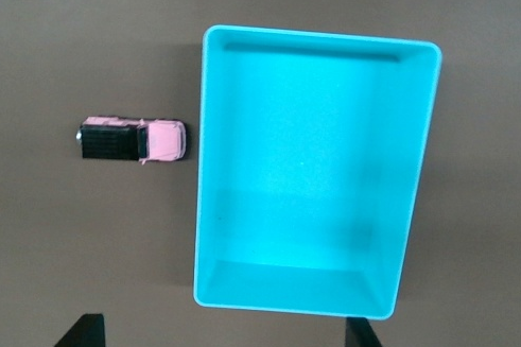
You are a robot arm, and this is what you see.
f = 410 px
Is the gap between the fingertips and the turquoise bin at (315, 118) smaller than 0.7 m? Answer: yes
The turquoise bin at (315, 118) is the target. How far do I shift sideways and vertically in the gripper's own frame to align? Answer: right: 0.091 m; up: 0.090 m
